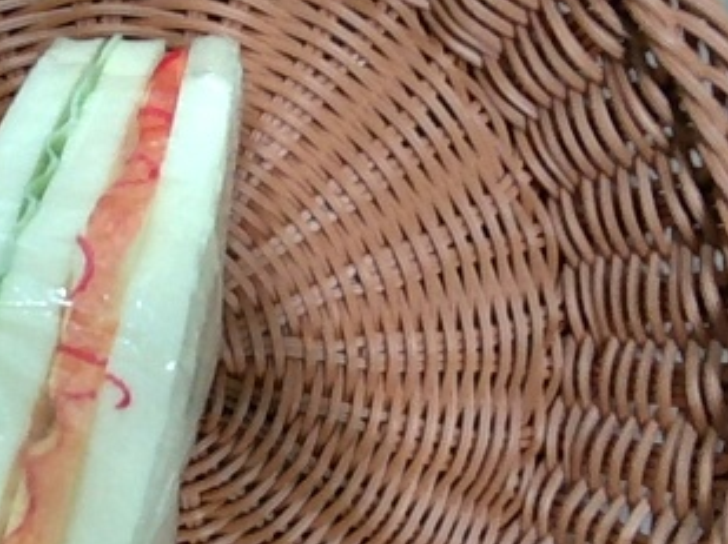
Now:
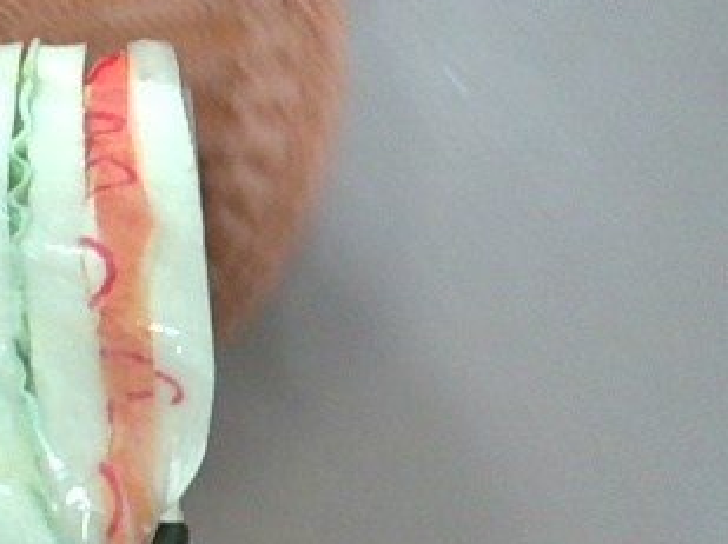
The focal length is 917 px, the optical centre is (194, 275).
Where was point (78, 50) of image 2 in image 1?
moved
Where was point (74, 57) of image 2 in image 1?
moved
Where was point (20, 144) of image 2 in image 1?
moved
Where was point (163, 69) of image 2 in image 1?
moved
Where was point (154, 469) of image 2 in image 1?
moved
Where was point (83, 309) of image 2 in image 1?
moved
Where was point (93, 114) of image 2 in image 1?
moved
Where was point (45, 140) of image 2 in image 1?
moved
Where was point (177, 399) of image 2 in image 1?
moved
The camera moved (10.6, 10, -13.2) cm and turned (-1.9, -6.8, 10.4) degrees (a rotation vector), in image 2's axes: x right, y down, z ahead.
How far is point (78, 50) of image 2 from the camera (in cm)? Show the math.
In image 1: it moved, so can't triangulate
Estimated depth ≈ 20.7 cm
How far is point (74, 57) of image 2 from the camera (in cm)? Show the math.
In image 1: it moved, so can't triangulate
Estimated depth ≈ 20.5 cm
